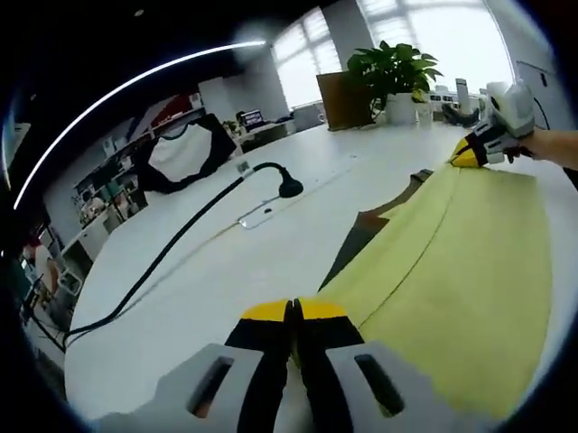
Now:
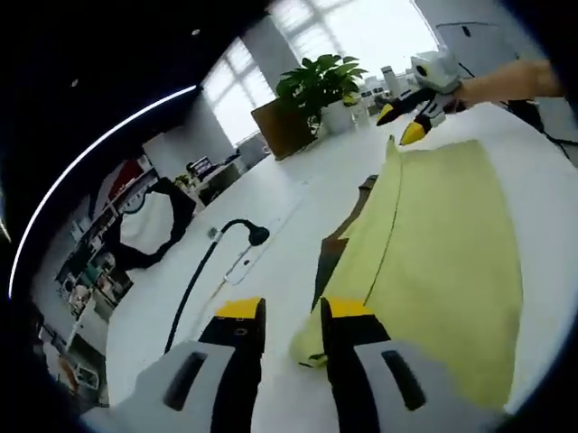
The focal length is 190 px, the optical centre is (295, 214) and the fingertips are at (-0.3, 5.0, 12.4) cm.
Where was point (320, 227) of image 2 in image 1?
[358, 200]
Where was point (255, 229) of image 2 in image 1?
[289, 180]
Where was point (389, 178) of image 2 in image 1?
[444, 179]
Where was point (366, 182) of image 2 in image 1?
[419, 173]
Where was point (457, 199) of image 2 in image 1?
[505, 229]
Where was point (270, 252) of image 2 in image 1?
[298, 208]
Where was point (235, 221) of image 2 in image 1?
[271, 164]
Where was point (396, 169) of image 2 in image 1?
[453, 174]
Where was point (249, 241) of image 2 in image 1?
[279, 191]
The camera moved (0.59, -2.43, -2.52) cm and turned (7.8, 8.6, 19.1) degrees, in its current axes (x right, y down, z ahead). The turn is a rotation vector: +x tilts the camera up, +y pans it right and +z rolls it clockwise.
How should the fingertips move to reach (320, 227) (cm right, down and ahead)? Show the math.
In image 1: (358, 200)
Lens distortion: too large to triangulate
Depth ≈ 26.1 cm
Right of the camera = (x - centre x) * depth / focal length = (320 - 295) * 26.1 / 190 = 3.4 cm
Down from the camera = (y - centre y) * depth / focal length = (227 - 214) * 26.1 / 190 = 1.8 cm
Offset = (right, down, depth) - fingertips = (3.4, 1.8, 26.1) - (-0.3, 5.0, 12.4) = (3.7, -3.2, 13.7) cm
Between the fingers? no
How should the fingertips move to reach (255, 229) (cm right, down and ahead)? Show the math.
In image 1: (289, 180)
Lens distortion: small
Without the rotation = (289, 180) rotated by (-7.8, -8.6, -19.1) degrees = (254, 214)
Disparity in y = 214 - 229 = -15 px
Pixels from centre = 214 - 214 = 0 px
Depth = (focal length * move down - pixels from centre * move ahead) / disparity = (190 * (-2.43) - 0 * (-2.52)) / (-15) = (-461.7 - 0) / (-15) = -461.7 / (-15) = 30.8 cm
Right of the camera ≈ -6.7 cm
Down from the camera ≈ 2.6 cm
Offset = (right, down, depth) - fingertips = (-6.7, 2.6, 30.8) - (-0.3, 5.0, 12.4) = (-6.4, -2.4, 18.4) cm
Between the fingers? no
